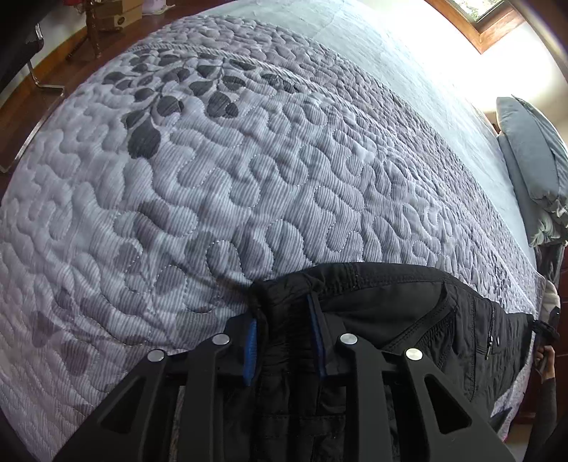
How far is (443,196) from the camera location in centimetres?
20.5

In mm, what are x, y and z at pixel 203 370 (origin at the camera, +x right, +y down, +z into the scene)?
(-26, 42, 57)

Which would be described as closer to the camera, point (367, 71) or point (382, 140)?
point (382, 140)

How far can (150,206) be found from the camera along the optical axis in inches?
3.92

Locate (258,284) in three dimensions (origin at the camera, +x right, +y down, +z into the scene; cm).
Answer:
(-1.3, 2.2, 11.0)

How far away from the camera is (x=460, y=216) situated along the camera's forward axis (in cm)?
21.9

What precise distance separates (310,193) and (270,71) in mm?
133

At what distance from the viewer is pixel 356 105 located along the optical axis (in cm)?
18.7

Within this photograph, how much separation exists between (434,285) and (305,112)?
0.18 metres

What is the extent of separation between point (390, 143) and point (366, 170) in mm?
63

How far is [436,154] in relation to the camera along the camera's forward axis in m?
0.25

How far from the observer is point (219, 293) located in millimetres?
103

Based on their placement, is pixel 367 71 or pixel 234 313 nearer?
pixel 234 313

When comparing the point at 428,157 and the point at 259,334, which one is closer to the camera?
the point at 259,334

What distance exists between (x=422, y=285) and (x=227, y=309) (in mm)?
147

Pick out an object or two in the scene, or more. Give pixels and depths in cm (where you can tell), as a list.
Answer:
- window [482, 17]
- grey pillow [533, 159]
- grey quilted bedspread [249, 159]: 12.8 cm

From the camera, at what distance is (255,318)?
104mm

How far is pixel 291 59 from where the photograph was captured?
0.18 metres
